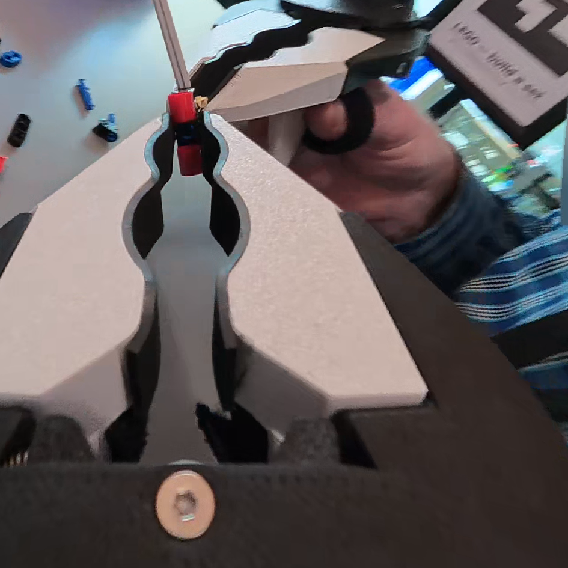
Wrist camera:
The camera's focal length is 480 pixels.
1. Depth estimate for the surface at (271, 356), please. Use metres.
0.073
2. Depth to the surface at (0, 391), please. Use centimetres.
6.3
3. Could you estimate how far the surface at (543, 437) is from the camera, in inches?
2.8
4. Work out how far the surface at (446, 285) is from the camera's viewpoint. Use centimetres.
33.4
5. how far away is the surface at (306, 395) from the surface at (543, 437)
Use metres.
0.028
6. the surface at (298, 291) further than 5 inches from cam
No.
